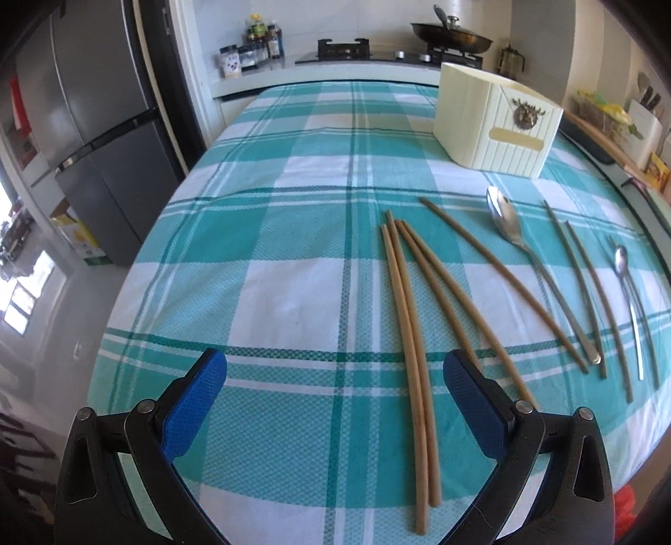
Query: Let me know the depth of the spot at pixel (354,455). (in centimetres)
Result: 12 centimetres.
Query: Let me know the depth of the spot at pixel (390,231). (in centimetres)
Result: 22 centimetres.
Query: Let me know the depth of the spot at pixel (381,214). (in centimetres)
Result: 23 centimetres.
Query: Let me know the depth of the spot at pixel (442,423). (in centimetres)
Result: 13 centimetres.
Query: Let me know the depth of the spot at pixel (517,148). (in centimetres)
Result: 24 centimetres.
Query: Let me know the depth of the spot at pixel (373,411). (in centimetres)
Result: 14 centimetres.
